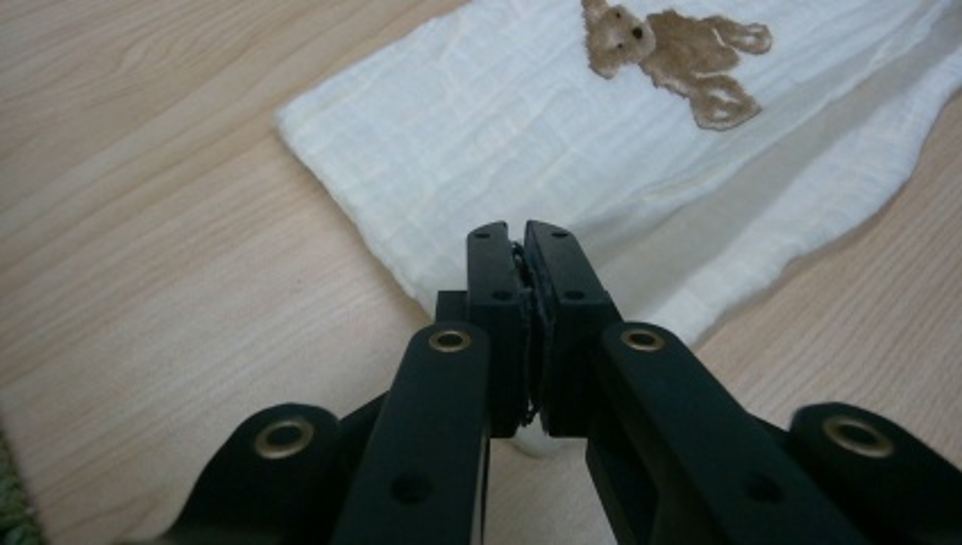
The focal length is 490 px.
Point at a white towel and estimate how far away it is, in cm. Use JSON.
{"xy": [511, 112], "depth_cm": 17.7}
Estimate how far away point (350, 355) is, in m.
0.131
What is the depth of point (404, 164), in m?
0.164
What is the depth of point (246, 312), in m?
0.136
